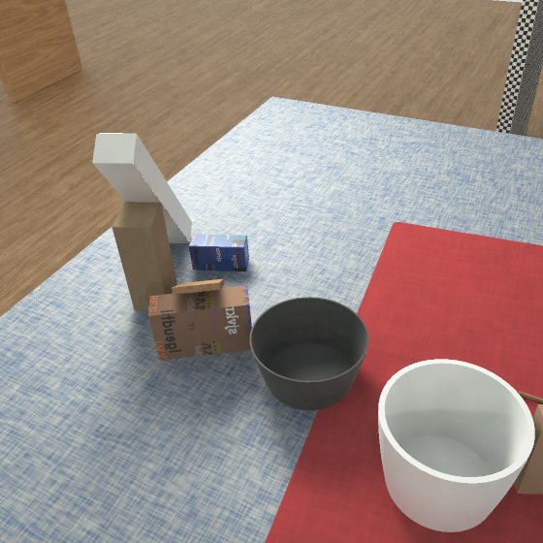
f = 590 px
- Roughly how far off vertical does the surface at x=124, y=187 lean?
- 35 degrees.
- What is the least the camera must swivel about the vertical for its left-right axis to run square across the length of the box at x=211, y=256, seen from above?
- 81 degrees.
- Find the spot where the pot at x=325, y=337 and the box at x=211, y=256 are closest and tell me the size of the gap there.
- 13.4 centimetres.
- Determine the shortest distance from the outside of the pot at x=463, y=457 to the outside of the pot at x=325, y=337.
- 5.0 centimetres.
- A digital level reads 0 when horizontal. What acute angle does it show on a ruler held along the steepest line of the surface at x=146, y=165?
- 90 degrees.
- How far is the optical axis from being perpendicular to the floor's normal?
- 39 degrees.
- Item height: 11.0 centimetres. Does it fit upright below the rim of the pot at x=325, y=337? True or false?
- False.
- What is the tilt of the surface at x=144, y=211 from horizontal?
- 0 degrees.
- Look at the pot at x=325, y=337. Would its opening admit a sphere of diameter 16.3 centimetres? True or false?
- False.
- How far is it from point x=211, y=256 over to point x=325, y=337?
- 19.4 centimetres.
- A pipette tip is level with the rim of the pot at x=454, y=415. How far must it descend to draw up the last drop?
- 8.7 centimetres.
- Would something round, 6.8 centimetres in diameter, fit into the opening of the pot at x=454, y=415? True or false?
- True.
